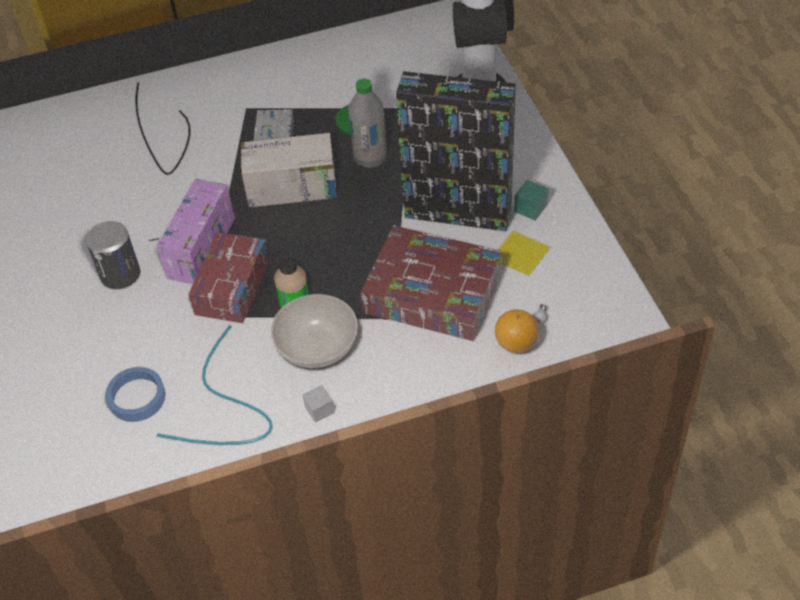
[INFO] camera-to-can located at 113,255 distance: 2.04 meters
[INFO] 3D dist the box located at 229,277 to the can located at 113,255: 0.21 meters
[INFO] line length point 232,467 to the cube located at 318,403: 0.22 meters
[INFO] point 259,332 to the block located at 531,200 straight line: 0.55 meters
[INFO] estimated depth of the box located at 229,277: 2.04 meters
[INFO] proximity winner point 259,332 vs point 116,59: Point 259,332
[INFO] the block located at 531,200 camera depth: 2.14 meters
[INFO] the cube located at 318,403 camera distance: 1.90 meters
